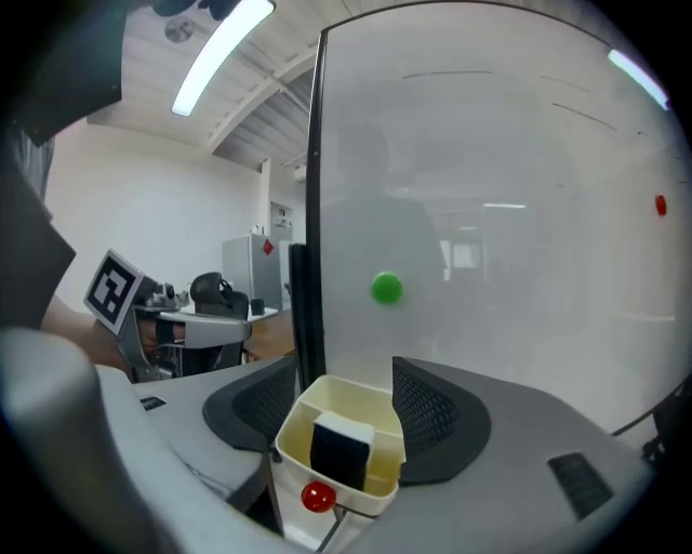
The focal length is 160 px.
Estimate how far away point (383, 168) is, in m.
0.179
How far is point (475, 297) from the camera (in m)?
0.148
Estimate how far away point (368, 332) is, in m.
0.201
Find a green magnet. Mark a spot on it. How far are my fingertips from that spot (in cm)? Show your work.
Where the fingertips would meet: at (335, 352), depth ≈ 10.7 cm
Green magnet: at (388, 289), depth ≈ 17.4 cm
Forward = object depth − fingertip depth = 17.4 − 10.7 = 6.7 cm
Right of the fingertips ≈ 5.3 cm
Down from the fingertips ≈ -3.8 cm
Straight-line distance = √(forward² + right² + down²) = √(6.7² + 5.3² + (-3.8)²) = 9.3 cm
